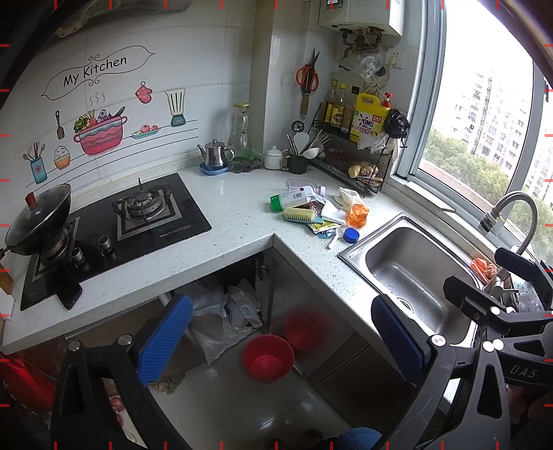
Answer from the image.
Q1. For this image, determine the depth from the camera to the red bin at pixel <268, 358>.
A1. 92.1 cm

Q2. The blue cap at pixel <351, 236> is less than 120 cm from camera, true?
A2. yes

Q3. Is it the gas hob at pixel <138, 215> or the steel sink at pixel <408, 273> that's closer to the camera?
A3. the gas hob

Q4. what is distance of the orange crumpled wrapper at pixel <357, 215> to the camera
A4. 56.5 cm

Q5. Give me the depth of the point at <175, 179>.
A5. 71.3 cm

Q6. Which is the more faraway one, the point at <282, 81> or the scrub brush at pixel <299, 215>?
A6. the point at <282, 81>

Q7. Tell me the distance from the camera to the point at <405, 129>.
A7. 57.5 cm

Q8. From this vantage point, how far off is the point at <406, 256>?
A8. 68.2 cm

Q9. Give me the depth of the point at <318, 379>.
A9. 74.2 cm

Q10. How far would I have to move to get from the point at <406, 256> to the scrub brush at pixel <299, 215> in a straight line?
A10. 45.6 cm

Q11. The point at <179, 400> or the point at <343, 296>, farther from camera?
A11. the point at <179, 400>

